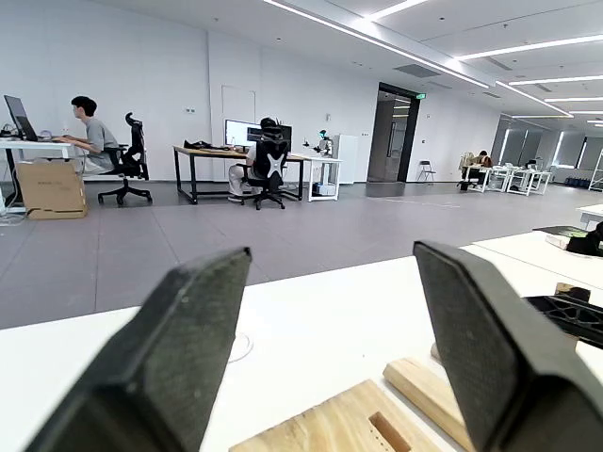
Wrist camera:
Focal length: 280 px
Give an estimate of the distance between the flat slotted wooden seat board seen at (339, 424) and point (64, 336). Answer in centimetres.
33.7
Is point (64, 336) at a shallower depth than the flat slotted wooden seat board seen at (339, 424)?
No
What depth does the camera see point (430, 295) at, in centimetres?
8.5
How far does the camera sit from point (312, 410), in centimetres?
23.6
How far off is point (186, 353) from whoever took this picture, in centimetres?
6.1
